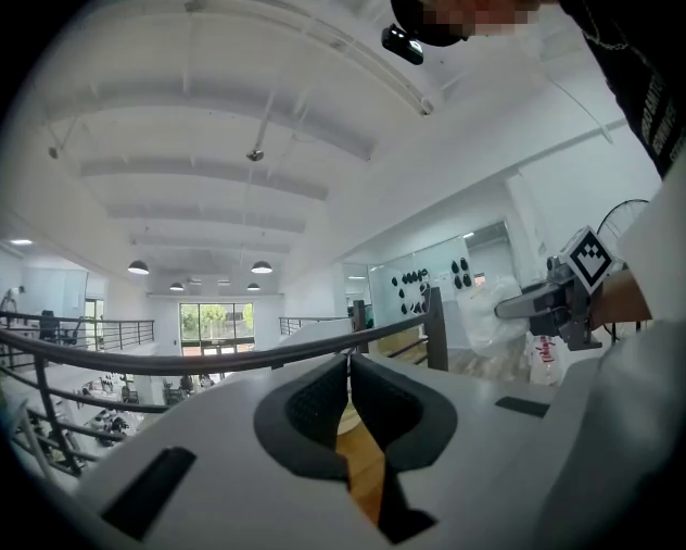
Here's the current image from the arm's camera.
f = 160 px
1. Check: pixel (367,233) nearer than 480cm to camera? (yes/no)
yes
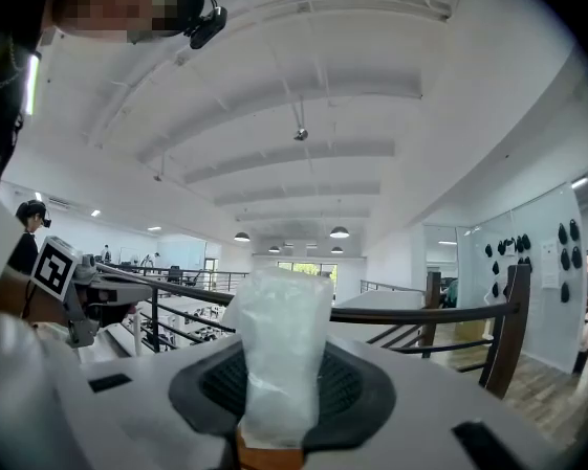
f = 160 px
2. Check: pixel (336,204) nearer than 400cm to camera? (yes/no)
no
